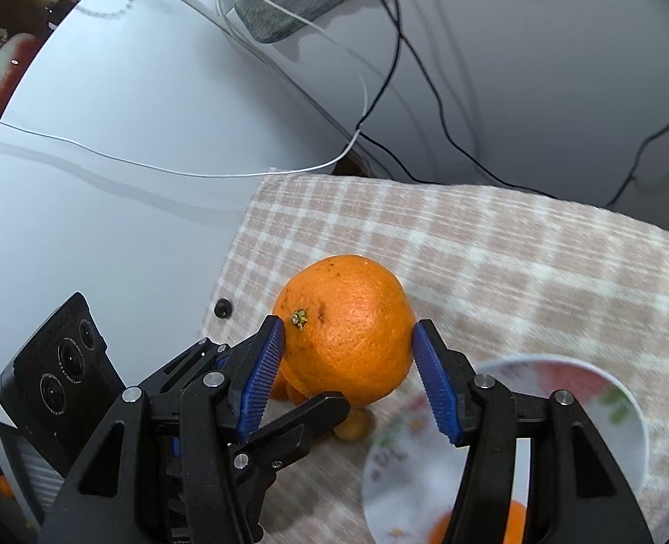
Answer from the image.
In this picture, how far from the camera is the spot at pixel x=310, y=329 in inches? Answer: 4.5 inches.
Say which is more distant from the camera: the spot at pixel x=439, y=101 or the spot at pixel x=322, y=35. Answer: The spot at pixel x=439, y=101.
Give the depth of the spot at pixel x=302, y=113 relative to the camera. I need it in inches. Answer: 16.5 inches.
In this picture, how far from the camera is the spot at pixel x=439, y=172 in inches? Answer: 18.4 inches.
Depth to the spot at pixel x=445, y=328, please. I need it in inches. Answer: 7.3 inches.
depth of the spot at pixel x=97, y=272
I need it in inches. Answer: 10.6 inches.
